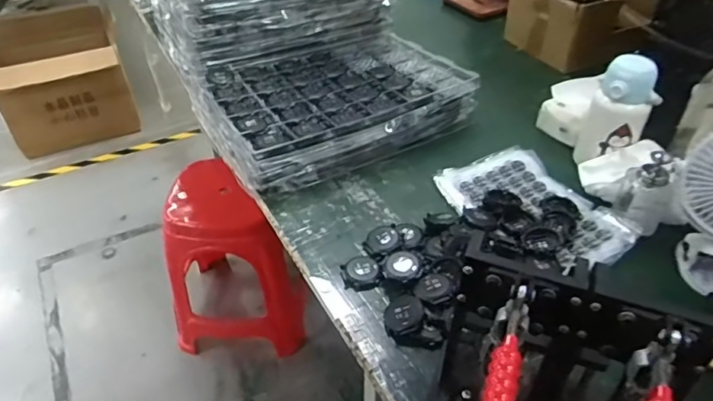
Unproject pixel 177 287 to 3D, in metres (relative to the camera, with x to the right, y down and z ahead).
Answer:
(-0.452, 0.220, 1.321)

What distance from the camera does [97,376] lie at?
4.528ft

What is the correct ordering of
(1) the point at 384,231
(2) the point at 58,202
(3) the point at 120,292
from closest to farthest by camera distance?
1. (1) the point at 384,231
2. (3) the point at 120,292
3. (2) the point at 58,202

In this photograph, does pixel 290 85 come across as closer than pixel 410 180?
No

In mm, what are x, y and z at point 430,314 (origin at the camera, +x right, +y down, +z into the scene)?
(87, 134, 613)

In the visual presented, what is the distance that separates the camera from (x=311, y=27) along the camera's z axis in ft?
3.381

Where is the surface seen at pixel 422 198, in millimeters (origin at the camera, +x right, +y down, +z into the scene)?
(102, -3, 812)

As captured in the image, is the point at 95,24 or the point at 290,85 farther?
the point at 95,24

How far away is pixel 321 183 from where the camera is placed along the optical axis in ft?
2.715

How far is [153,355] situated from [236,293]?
0.949ft

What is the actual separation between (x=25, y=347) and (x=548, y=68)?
1529mm

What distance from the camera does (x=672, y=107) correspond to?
80.7 cm

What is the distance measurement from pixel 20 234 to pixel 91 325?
55.3 centimetres

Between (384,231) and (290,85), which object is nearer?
(384,231)

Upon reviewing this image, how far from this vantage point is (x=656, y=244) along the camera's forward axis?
785 millimetres

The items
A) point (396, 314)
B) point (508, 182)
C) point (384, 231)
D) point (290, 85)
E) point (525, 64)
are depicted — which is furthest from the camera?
point (525, 64)

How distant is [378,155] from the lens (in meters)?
0.865

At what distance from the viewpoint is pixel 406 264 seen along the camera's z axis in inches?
25.96

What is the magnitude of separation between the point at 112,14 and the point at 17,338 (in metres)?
1.274

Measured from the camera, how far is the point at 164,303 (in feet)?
5.163

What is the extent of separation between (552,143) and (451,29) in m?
0.543

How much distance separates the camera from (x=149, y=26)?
4.160 feet

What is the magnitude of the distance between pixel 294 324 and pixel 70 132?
1.342 meters
